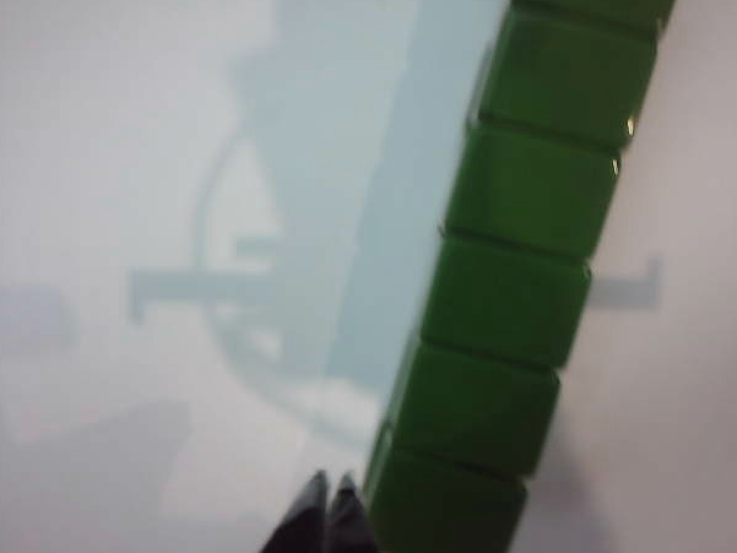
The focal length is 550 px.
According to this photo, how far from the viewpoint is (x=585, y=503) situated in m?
0.205

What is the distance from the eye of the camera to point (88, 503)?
215mm

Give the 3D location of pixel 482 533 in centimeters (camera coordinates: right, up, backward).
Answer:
(3.3, -7.6, -16.3)

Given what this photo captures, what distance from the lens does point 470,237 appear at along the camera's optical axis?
0.157 meters

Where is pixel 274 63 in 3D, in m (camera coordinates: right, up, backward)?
(-0.034, 0.076, -0.201)

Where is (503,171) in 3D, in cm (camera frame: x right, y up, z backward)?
(3.8, 2.9, -15.5)

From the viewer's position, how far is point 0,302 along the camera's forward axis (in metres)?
0.212

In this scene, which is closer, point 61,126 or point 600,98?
point 600,98

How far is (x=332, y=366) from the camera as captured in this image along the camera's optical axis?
207 mm

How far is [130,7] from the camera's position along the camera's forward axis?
20.3 centimetres

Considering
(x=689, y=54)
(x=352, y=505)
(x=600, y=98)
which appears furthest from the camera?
(x=689, y=54)

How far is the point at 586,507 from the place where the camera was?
20.5 cm

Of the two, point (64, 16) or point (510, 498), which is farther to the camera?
point (64, 16)

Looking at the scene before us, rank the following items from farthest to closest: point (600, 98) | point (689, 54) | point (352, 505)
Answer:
point (689, 54) > point (600, 98) > point (352, 505)

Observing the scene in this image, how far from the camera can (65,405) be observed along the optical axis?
213 mm

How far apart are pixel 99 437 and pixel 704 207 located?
0.775 ft

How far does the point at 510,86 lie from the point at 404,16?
0.065 metres

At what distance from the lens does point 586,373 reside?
20.1 cm

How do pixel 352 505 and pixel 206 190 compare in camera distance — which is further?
pixel 206 190

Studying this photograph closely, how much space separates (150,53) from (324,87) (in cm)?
6.4

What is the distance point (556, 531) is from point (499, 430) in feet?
0.247

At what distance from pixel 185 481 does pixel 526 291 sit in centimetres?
14.6

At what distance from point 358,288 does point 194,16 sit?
0.114 meters
